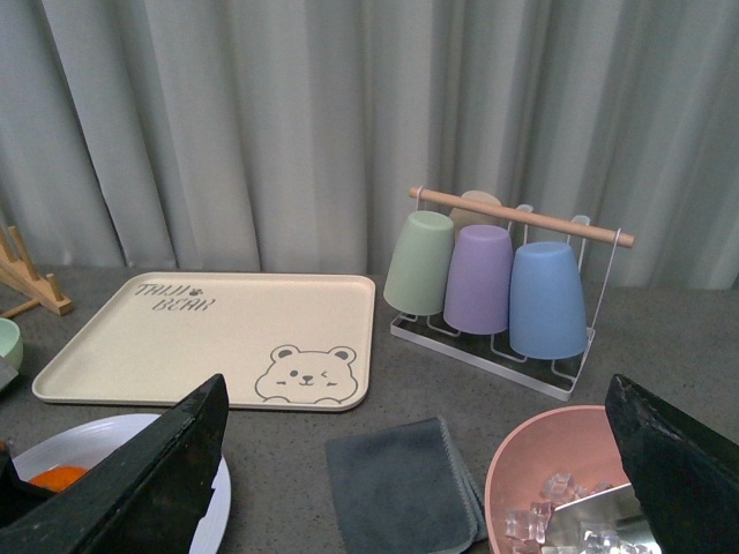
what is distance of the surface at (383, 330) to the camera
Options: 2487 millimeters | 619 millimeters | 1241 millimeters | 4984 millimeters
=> 619 millimeters
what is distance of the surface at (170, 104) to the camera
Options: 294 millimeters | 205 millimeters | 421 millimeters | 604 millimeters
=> 604 millimeters
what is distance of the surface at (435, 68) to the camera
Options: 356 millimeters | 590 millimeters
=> 590 millimeters
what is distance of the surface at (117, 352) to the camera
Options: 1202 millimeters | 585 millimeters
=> 585 millimeters
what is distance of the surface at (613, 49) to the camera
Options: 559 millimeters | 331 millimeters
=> 559 millimeters
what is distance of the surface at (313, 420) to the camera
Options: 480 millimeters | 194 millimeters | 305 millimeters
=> 480 millimeters
